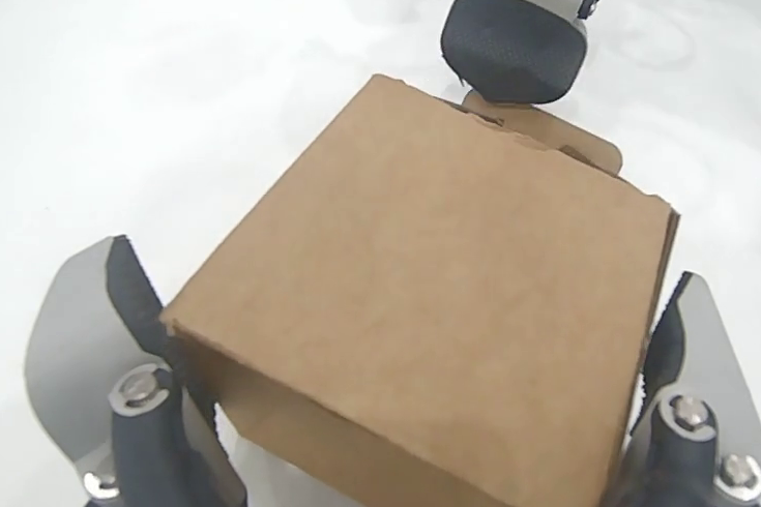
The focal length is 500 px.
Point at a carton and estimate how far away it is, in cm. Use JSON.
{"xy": [456, 236], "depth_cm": 10.0}
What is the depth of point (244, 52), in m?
0.248
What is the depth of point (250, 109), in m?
0.226
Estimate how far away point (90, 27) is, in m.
0.243
